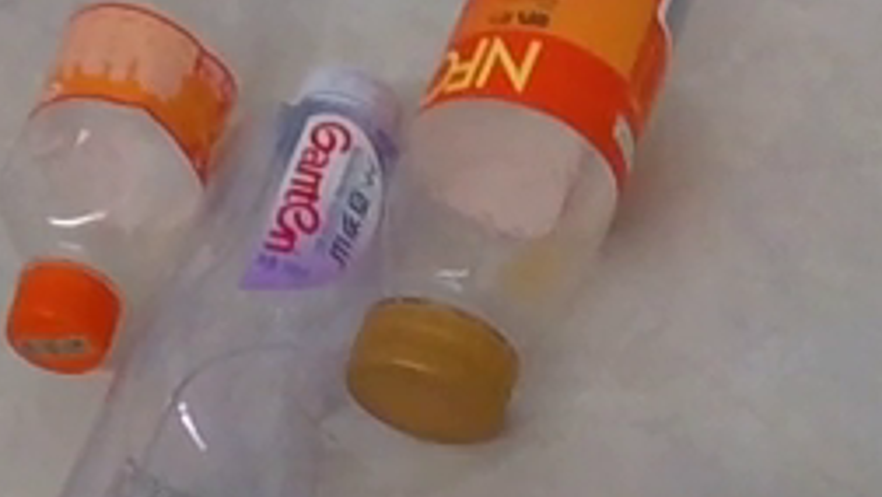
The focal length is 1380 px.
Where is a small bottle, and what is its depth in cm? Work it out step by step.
Pixel: (554, 64)
Edges: (413, 125), (617, 199)
Apparent span = √((617 − 413)² + (199 − 125)²) = 217 px
Real span ≈ 5.5 cm
Depth = focal length × real span ÷ apparent span = 1380 × 5.5 ÷ 217 = 35.0 cm
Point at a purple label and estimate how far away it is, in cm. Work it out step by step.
Pixel: (320, 218)
Edges: (273, 193), (373, 227)
Apparent span = √((373 − 273)² + (227 − 193)²) = 106 px
Real span ≈ 2.7 cm
Depth = focal length × real span ÷ apparent span = 1380 × 2.7 ÷ 106 = 35.2 cm
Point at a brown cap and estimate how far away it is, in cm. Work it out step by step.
Pixel: (428, 369)
Edges: (356, 350), (508, 393)
Apparent span = √((508 − 356)² + (393 − 350)²) = 158 px
Real span ≈ 3.8 cm
Depth = focal length × real span ÷ apparent span = 1380 × 3.8 ÷ 158 = 33.2 cm
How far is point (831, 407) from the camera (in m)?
0.321
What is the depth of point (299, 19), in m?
0.495
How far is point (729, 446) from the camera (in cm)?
32.5
